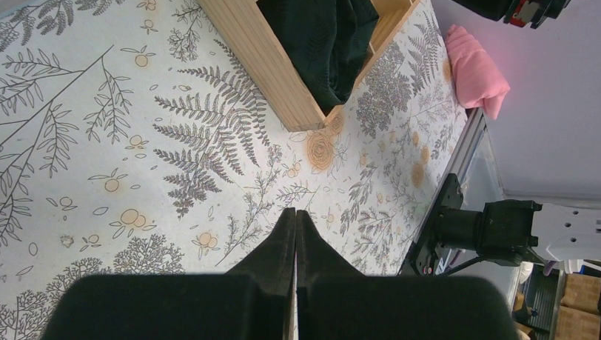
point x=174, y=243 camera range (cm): 23.7
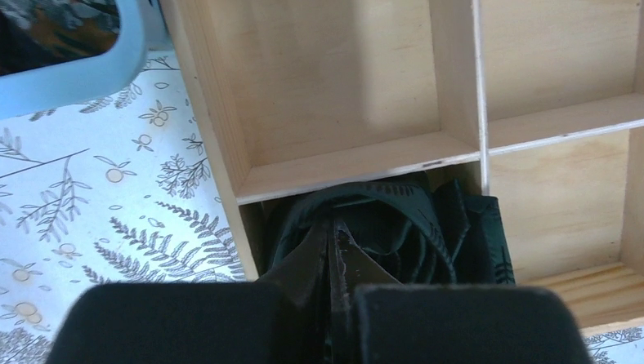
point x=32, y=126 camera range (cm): 18.5
